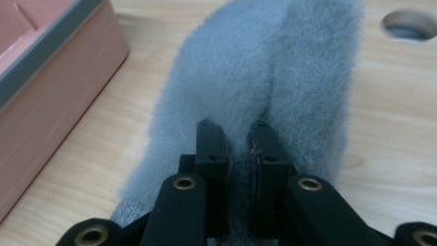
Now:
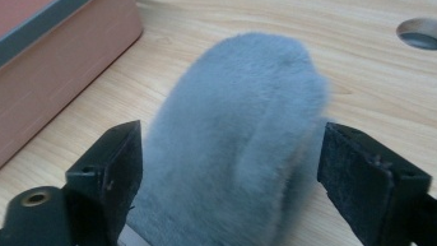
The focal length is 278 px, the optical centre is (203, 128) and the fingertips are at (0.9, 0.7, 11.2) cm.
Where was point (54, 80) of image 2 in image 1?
[48, 118]
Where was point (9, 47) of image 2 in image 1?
[0, 95]
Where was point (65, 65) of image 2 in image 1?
[58, 100]
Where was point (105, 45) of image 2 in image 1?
[94, 72]
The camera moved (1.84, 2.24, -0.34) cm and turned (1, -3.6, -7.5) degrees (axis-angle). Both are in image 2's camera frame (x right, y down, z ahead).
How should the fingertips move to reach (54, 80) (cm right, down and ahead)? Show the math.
Match in image 1: (48, 118)
Lens distortion: small
With the camera's turn undone = (48, 118) rotated by (-1, 3.6, 7.5) degrees = (72, 105)
Parallax in y = 105 - 80 = 25 px
Pixels from centre = 105 - 128 = -23 px
Depth = (focal length · move down - pixels from centre · move ahead) / parallax = (278 · 2.24 - (-23) · (-0.34)) / 25 = (622.72 - 7.82) / 25 = 614.9 / 25 = 24.6 cm
Right of the camera = (x - centre x) · depth / focal length = (54 - 203) · 24.6 / 278 = -13.2 cm
Down from the camera = (y - centre y) · depth / focal length = (80 - 128) · 24.6 / 278 = -4.2 cm
From the fingertips = (right, down, depth) - fingertips = (-13.2, -4.2, 24.6) - (0.9, 0.7, 11.2) = (-14.1, -4.9, 13.4) cm
Is that point where the fingertips would close? no
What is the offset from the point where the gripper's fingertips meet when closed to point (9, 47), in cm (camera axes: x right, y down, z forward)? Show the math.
Match in image 1: (0, 95)
Lens distortion: small
With the camera's turn undone = (0, 95) rotated by (-1, 3.6, 7.5) degrees = (31, 77)
Parallax in y = 77 - 47 = 30 px
Pixels from centre = 77 - 128 = -51 px
Depth = (focal length · move down - pixels from centre · move ahead) / parallax = (278 · 2.24 - (-51) · (-0.34)) / 30 = (622.72 - 17.34) / 30 = 605.38 / 30 = 20.2 cm
Right of the camera = (x - centre x) · depth / focal length = (9 - 203) · 20.2 / 278 = -14.1 cm
Down from the camera = (y - centre y) · depth / focal length = (47 - 128) · 20.2 / 278 = -5.9 cm
From the fingertips = (right, down, depth) - fingertips = (-14.1, -5.9, 20.2) - (0.9, 0.7, 11.2) = (-15.0, -6.6, 9.0) cm
Is that point where the fingertips would close? no
